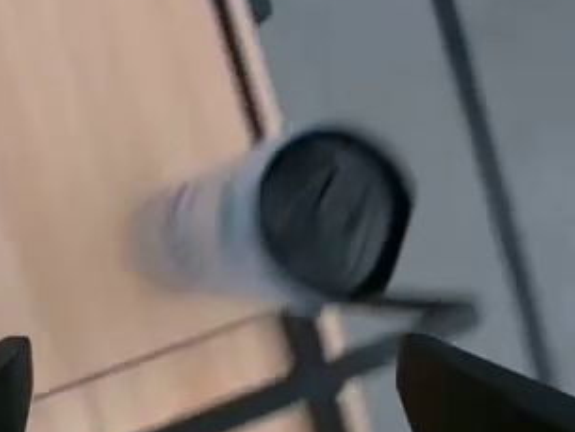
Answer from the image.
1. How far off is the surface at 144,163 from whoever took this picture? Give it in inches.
approximately 12.7 inches
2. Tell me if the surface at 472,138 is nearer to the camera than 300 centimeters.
yep
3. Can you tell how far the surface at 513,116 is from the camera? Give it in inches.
approximately 69.6 inches
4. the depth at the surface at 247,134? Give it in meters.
approximately 0.357 meters
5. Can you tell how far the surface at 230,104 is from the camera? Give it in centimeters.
approximately 35.3 centimeters
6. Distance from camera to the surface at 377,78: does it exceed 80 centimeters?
yep
